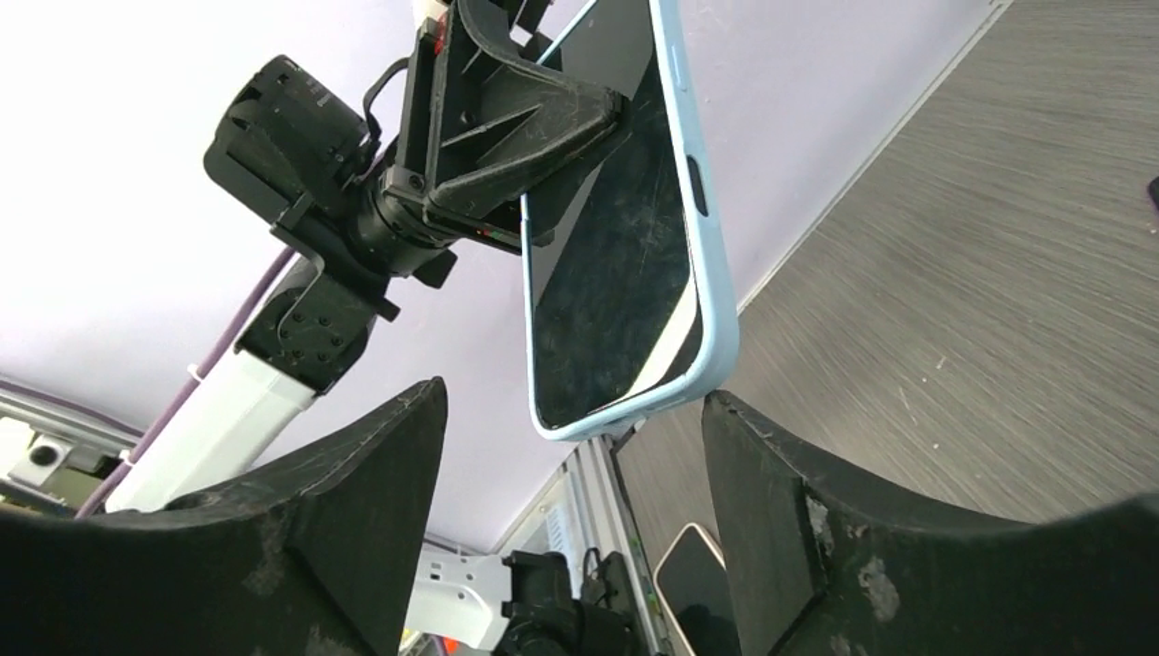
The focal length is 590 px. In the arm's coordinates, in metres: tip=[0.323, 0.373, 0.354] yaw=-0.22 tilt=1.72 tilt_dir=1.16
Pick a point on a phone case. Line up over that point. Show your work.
Phone case: at (610, 422)
Where the gripper would land: (608, 419)
Offset right in the image ≈ -0.004 m
Offset up in the image ≈ 0.002 m
Image right, in the arm's axes = (cos(yaw), sin(yaw)) = (cos(-0.22), sin(-0.22)) = (0.976, -0.218)
Image up, in the arm's axes = (-sin(yaw), cos(yaw)) = (0.218, 0.976)
Move = offset right × image right + offset up × image up = -0.004 × (0.976, -0.218) + 0.002 × (0.218, 0.976) = (-0.003, 0.003) m
Target = tip + move = (0.323, 0.373) + (-0.003, 0.003) = (0.320, 0.376) m
Length of the move = √((-0.003)² + 0.003²) = 0.004 m
Already lined up (within 0.02 m)? 0.004 < 0.02, so yes
